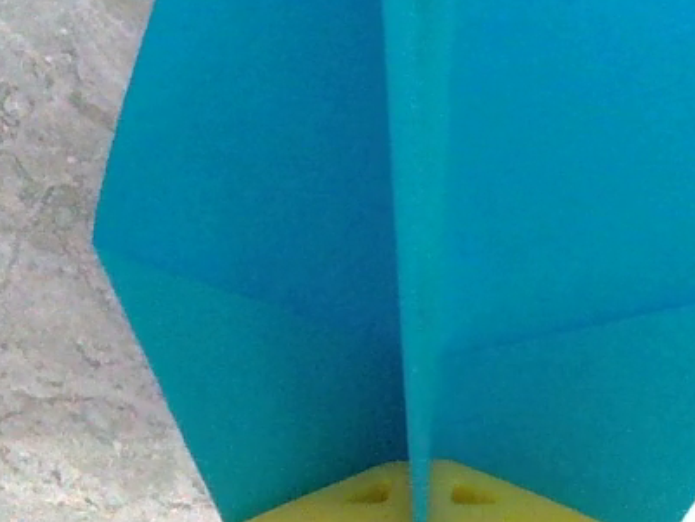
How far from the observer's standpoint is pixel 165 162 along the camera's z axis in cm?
8.7

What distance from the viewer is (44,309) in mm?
118

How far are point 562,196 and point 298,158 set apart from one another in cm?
3.3

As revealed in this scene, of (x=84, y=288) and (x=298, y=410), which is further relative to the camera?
(x=84, y=288)

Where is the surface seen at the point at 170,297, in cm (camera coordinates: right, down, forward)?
(-2.2, 0.5, 8.8)

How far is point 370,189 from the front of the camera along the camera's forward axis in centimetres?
8.2

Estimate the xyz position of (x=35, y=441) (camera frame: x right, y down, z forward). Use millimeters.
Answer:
(-53, 31, 122)

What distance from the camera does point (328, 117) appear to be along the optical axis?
83 millimetres

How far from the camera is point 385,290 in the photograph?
83 millimetres

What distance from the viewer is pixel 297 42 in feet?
0.273

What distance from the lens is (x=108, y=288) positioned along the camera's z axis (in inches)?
4.63

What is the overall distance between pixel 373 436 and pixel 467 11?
0.179 feet

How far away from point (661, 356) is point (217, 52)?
6.8 cm

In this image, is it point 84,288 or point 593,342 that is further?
point 84,288

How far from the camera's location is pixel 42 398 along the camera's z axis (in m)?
0.121

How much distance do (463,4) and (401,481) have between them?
5.8 centimetres
